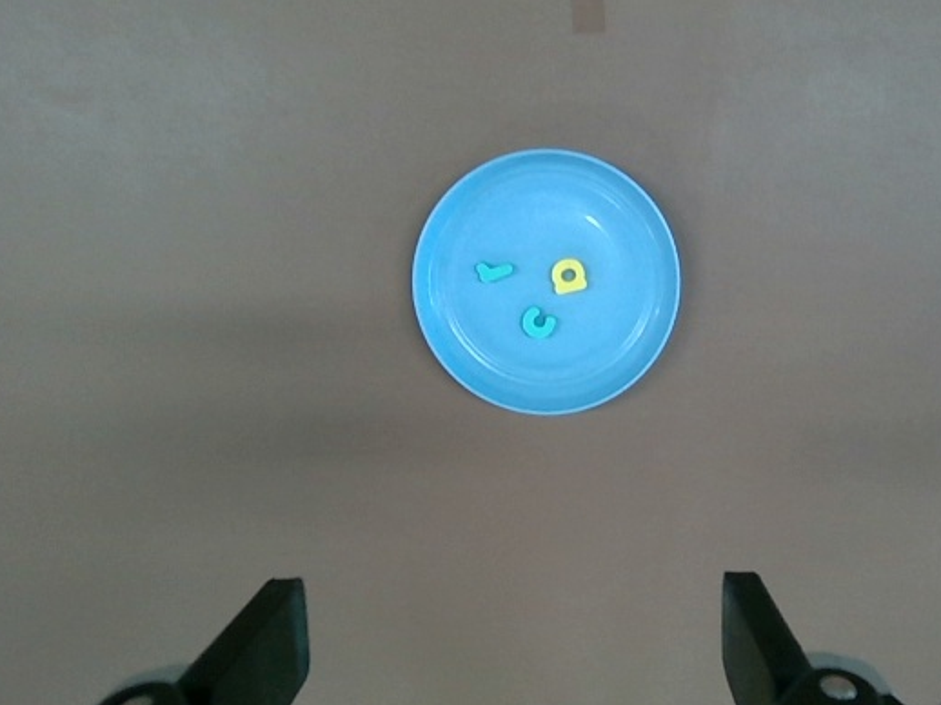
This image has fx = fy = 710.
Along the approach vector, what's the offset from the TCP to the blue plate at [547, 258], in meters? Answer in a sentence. Projected onto the approach axis, the distance from the fingertips to the blue plate at [547, 258] comes to 0.379 meters.
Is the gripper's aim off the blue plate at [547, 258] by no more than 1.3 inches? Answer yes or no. No.
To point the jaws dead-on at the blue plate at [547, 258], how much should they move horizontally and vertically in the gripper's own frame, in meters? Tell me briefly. Shift 0.002 meters left and 0.080 meters up.
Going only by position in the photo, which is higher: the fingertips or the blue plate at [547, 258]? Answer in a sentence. The blue plate at [547, 258] is higher in the photo.
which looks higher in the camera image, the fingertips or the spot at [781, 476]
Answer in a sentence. The spot at [781, 476] is higher in the camera image.
